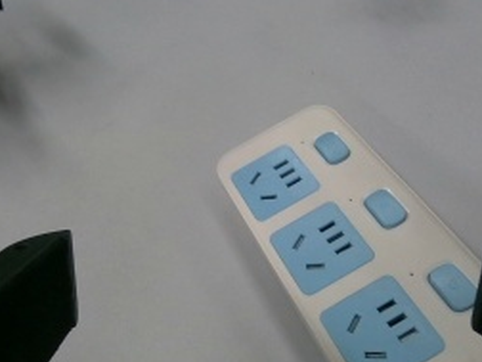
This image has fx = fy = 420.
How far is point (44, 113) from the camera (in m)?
0.33
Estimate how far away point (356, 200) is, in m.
0.19
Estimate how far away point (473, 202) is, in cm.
20.2
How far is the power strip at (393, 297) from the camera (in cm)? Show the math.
Physical size ≈ 6.9 cm
Edge pixels: (318, 342), (470, 253)
Size in pixels = sqrt((470 - 318)^2 + (342 - 253)^2) = 176 px
Distance from the camera = focal length * physical size / size in pixels = 420 * 6.9 / 176 = 16.5 cm
